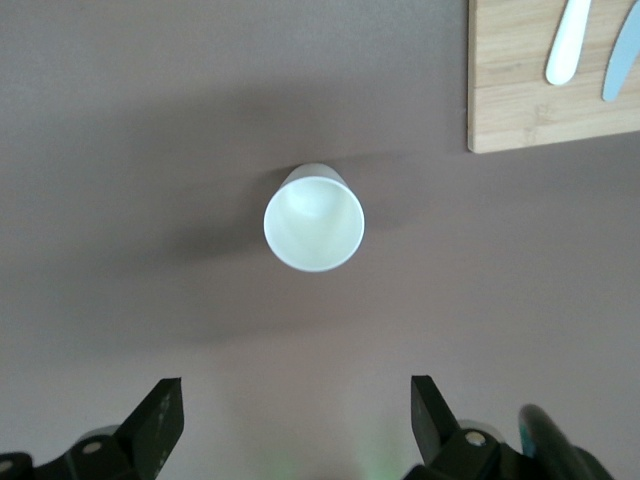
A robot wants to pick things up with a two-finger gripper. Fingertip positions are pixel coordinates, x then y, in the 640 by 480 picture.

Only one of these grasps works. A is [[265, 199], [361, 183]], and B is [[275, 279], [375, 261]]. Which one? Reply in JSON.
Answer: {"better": "A", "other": "slips"}

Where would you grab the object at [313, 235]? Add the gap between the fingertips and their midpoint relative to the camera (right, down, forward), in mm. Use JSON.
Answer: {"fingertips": [[264, 198], [362, 196]], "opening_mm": 90, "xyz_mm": [-8, -40, 355]}

